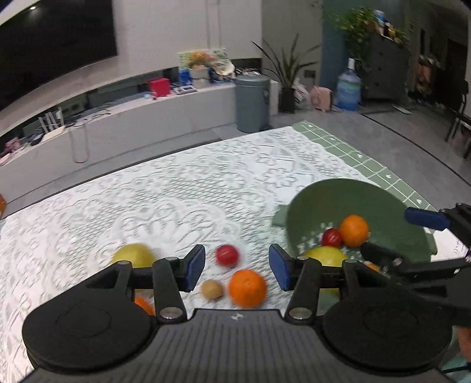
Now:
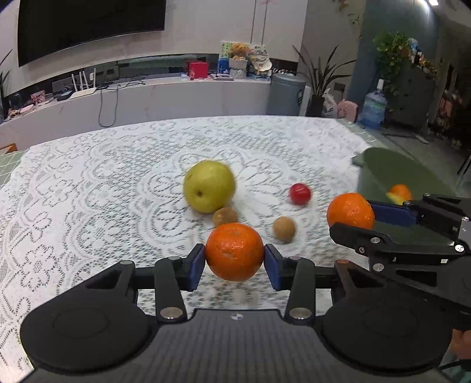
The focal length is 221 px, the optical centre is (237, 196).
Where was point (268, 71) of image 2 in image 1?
[232, 74]
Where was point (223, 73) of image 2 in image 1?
[185, 85]
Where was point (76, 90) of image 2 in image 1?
[47, 131]
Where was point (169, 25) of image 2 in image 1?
[124, 48]
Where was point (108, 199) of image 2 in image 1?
[68, 278]
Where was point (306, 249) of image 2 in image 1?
hidden
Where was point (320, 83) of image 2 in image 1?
[287, 75]
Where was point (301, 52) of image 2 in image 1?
[263, 47]
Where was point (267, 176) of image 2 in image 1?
[199, 232]
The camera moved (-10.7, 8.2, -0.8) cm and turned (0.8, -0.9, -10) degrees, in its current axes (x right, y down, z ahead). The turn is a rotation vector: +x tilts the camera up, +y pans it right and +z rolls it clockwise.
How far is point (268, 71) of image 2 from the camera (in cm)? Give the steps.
Same point in image 1: (232, 74)
Lens distortion: too large to triangulate
Depth ≈ 156.7 cm
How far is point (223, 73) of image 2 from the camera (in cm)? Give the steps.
Same point in image 1: (185, 85)
Lens distortion: too large to triangulate
Depth ≈ 153.7 cm
